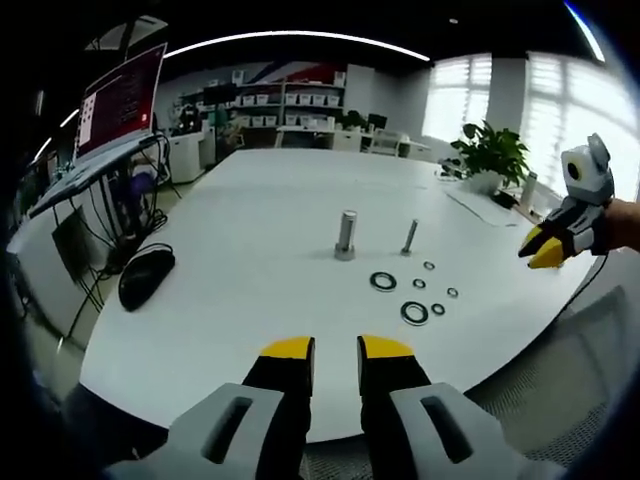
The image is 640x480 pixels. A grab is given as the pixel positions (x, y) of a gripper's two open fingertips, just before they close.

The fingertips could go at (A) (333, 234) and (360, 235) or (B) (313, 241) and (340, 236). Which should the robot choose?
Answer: A

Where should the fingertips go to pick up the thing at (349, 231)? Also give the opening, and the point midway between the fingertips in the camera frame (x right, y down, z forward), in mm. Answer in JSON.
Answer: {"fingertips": [[330, 224], [363, 243]], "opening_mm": 61, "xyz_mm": [20, -13, 289]}

